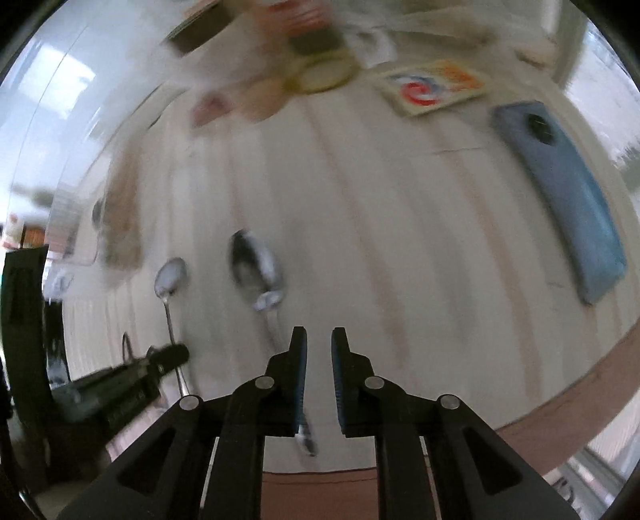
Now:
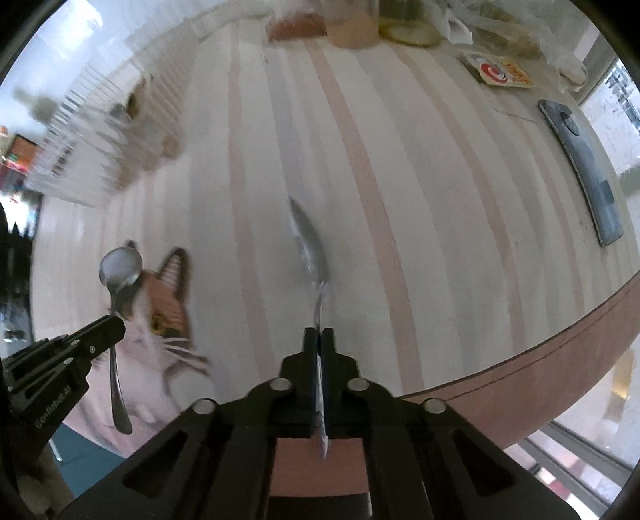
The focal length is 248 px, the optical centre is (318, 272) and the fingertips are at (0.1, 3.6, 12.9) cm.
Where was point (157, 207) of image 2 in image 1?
[136, 307]
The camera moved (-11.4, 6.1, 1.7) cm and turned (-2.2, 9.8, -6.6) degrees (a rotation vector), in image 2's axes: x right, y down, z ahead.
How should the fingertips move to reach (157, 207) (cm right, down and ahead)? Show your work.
In image 1: (136, 307)
Lens distortion: too large to triangulate
Depth by eye ≈ 16.8 cm
Right of the camera ≈ -13.4 cm
Down from the camera ≈ -5.4 cm
From the fingertips = (right, down, depth) − fingertips = (-13.4, -5.4, 16.8) − (0.1, 3.6, 12.9) = (-13.5, -9.0, 3.9) cm
Would the fingertips close on that exact spot? no
